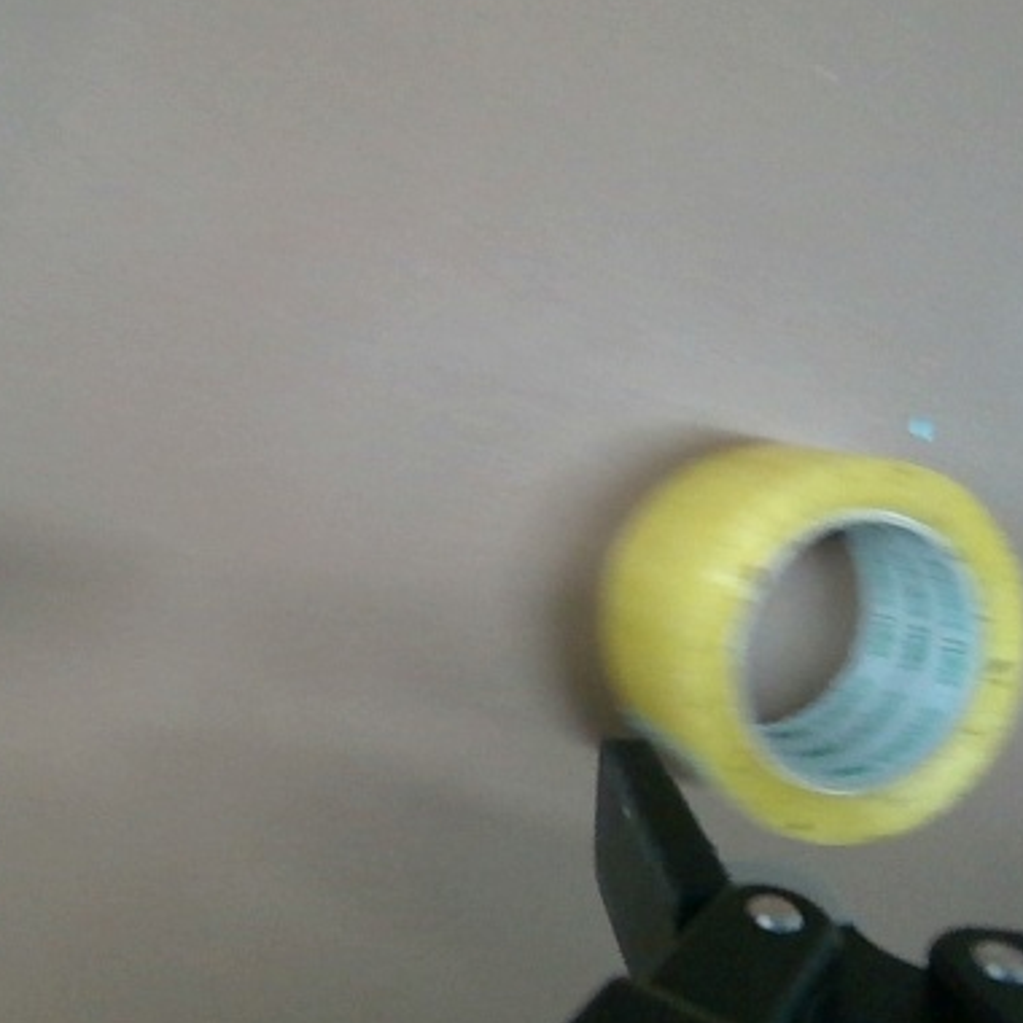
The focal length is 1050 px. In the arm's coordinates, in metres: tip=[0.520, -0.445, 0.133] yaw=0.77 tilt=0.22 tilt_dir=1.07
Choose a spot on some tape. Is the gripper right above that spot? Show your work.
Tape: pixel (908, 725)
Where the gripper would land: (224, 604)
Error right in the picture ~ 0.199 m
Error up in the picture ~ -0.041 m
Picture right, in the arm's axes = (cos(yaw), sin(yaw)) = (cos(0.77), sin(0.77)) = (0.718, 0.696)
Picture up, in the arm's axes = (-sin(yaw), cos(yaw)) = (-0.696, 0.718)
Move = error right * picture right + error up * picture up = 0.199 * (0.718, 0.696) + (-0.041) * (-0.696, 0.718) = (0.171, 0.109) m
Goal = tip + move = (0.520, -0.445) + (0.171, 0.109) = (0.691, -0.336) m
Length of the move = sqrt(0.171**2 + 0.109**2) = 0.203 m
Lined up (within 0.02 m)? 0.203 >= 0.02, so no
